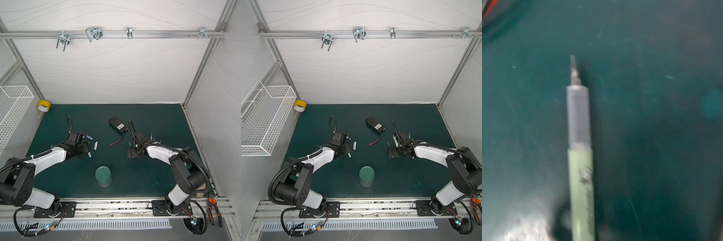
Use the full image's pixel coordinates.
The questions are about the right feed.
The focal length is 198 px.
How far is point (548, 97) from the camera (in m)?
0.113
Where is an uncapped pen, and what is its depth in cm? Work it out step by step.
Location: (581, 210)
Edges: (569, 185), (593, 184)
Span in pixels = sqrt((593 - 569)**2 + (185 - 184)**2) = 24 px
True span ~ 1.3 cm
Depth = focal length * true span / span in pixels = 198 * 1.3 / 24 = 10.7 cm
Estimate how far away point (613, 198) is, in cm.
11.0
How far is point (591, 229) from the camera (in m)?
0.108
